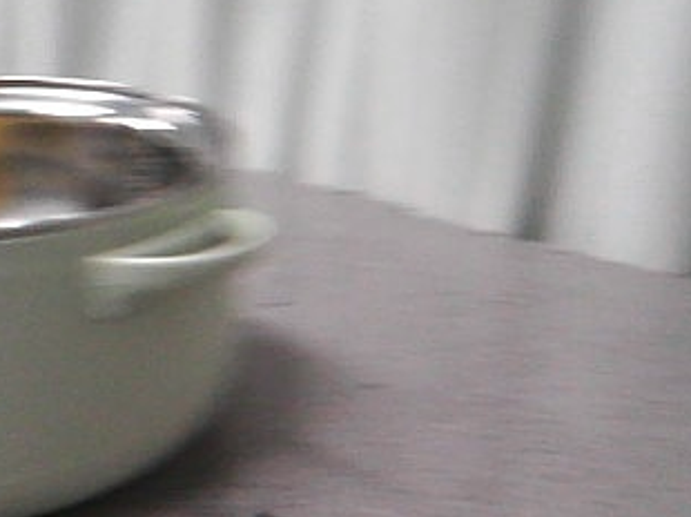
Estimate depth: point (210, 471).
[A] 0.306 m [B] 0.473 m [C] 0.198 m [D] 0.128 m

B

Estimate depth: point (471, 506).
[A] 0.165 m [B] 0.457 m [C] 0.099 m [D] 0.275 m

B

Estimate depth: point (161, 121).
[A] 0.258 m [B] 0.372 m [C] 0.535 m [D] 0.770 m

C

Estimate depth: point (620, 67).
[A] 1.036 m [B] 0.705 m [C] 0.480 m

B

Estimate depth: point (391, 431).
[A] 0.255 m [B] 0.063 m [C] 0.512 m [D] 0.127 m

C

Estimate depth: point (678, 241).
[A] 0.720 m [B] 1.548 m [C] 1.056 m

A

